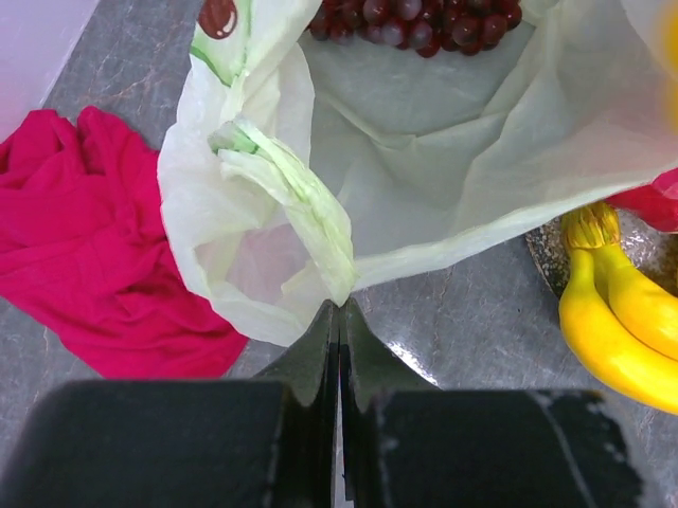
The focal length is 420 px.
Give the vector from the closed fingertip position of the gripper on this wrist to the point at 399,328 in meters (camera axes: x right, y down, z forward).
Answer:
(0.049, 0.045, 0.214)

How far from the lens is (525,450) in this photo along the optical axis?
31 millimetres

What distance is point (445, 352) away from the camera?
0.35 metres

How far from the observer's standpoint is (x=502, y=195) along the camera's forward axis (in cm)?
33.8

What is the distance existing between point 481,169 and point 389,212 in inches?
3.32

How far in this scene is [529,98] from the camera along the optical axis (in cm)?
32.7

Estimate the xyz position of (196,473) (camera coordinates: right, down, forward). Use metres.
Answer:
(-0.011, 0.016, 0.029)

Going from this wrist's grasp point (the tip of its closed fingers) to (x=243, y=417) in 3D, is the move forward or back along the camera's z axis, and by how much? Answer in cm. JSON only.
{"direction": "back", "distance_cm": 11.7}

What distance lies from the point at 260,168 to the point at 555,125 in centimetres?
26.7

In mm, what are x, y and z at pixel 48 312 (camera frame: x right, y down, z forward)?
(-302, 59, 419)

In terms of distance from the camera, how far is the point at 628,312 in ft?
0.85

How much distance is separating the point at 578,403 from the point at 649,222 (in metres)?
0.31

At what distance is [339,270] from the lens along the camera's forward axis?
14.6cm

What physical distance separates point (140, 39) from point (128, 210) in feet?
0.60

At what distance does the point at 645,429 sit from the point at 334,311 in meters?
0.33

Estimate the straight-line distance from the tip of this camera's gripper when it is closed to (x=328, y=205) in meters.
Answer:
0.04

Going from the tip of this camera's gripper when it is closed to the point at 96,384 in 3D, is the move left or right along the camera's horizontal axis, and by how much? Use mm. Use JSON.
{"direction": "left", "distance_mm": 19}

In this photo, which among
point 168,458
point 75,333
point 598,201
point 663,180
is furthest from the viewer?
point 75,333

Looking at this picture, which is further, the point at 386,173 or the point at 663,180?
the point at 386,173

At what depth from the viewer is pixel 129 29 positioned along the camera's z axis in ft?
1.39

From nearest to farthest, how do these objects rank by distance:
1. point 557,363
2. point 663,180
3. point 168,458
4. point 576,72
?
point 168,458, point 663,180, point 576,72, point 557,363

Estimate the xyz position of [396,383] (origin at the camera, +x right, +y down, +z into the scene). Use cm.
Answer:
(1.0, 2.4, 7.8)

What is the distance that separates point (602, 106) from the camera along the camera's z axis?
0.970ft

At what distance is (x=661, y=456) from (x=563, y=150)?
250 mm

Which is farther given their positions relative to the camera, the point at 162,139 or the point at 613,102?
the point at 162,139

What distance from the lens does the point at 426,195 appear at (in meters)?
0.36

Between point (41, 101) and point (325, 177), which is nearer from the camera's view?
point (325, 177)
